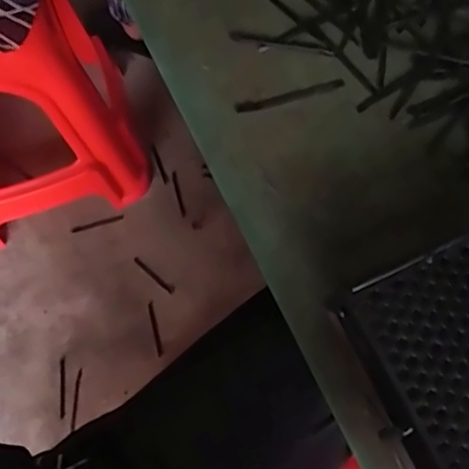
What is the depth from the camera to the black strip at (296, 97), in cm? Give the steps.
Edge pixels: (235, 109), (344, 83)
Real size parallel to the image plane ~ 10.6 cm
Apparent size = sqrt((344 - 235)**2 + (109 - 83)**2) = 112 px
Focal length ~ 570 px
Depth = focal length * real size / apparent size = 570 * 10.6 / 112 = 53.9 cm
